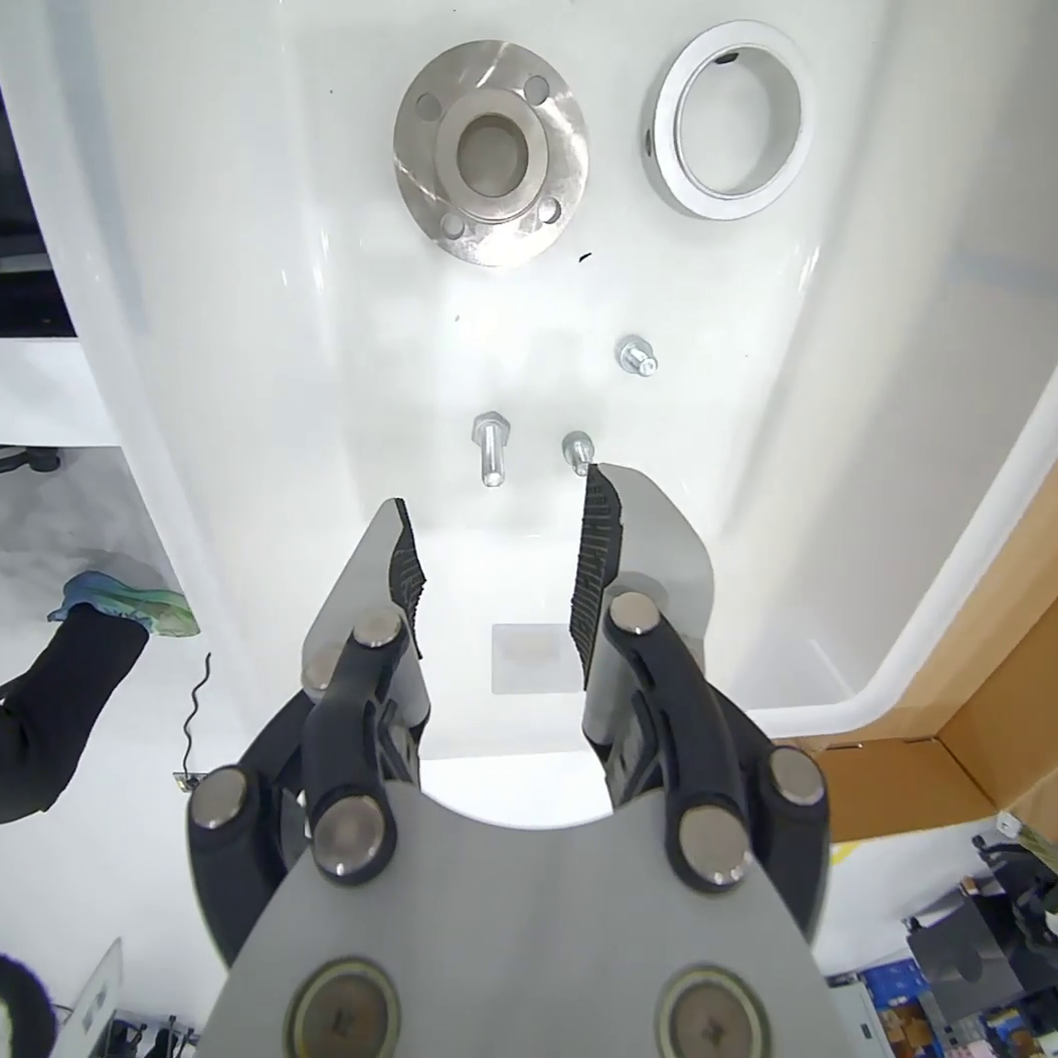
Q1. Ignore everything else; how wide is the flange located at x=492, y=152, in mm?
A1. 55

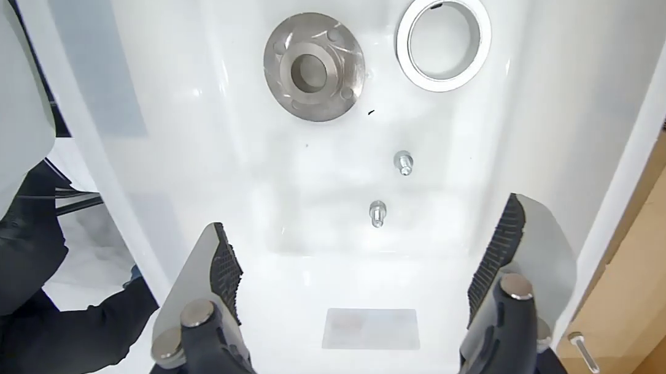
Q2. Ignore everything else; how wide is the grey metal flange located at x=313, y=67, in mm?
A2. 54

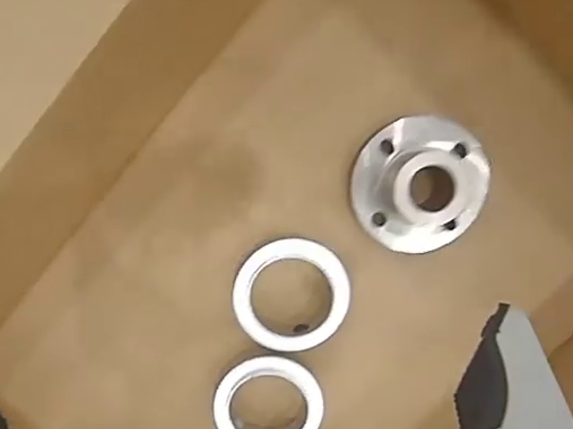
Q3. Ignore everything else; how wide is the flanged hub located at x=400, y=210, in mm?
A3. 57

